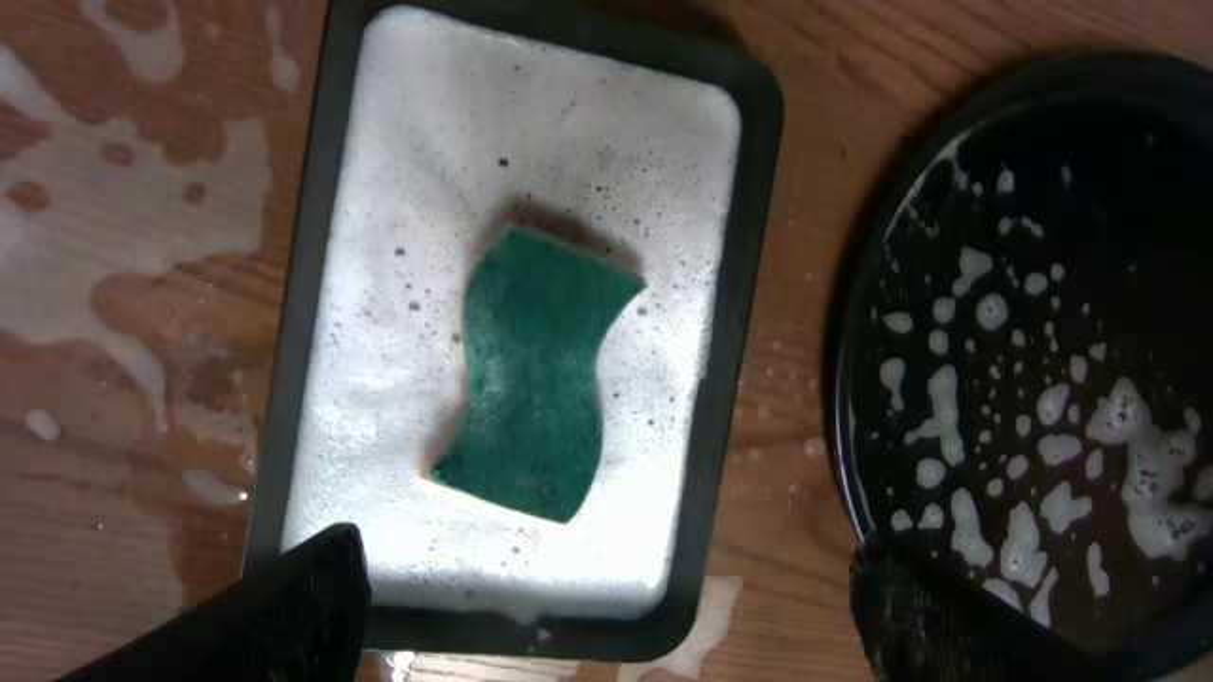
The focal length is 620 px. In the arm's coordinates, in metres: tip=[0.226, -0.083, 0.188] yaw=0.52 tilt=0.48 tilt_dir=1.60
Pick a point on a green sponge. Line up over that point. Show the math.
Green sponge: pixel (537, 372)
Where the gripper would land: (511, 404)
Error right in the image ≈ 0.010 m
Error up in the image ≈ 0.014 m
Image right, in the arm's axes = (cos(yaw), sin(yaw)) = (cos(0.52), sin(0.52)) = (0.868, 0.497)
Image up, in the arm's axes = (-sin(yaw), cos(yaw)) = (-0.497, 0.868)
Move = error right × image right + error up × image up = 0.010 × (0.868, 0.497) + 0.014 × (-0.497, 0.868) = (0.002, 0.017) m
New position = tip + move = (0.226, -0.083) + (0.002, 0.017) = (0.228, -0.066) m
Length of the move = √(0.002² + 0.017²) = 0.017 m
Lined up before the move (within 0.02 m)? 0.017 < 0.02, so yes
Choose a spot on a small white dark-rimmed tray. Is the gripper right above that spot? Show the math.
Small white dark-rimmed tray: pixel (743, 285)
Where the gripper would land: (511, 404)
Error right in the image ≈ 0.111 m
Error up in the image ≈ 0.054 m
Image right, in the arm's axes = (cos(yaw), sin(yaw)) = (cos(0.52), sin(0.52)) = (0.868, 0.497)
Image up, in the arm's axes = (-sin(yaw), cos(yaw)) = (-0.497, 0.868)
Move = error right × image right + error up × image up = 0.111 × (0.868, 0.497) + 0.054 × (-0.497, 0.868) = (0.070, 0.102) m
New position = tip + move = (0.226, -0.083) + (0.070, 0.102) = (0.296, 0.019) m
Length of the move = √(0.070² + 0.102²) = 0.124 m
Lined up (within 0.02 m)? 0.124 ≥ 0.02, so no
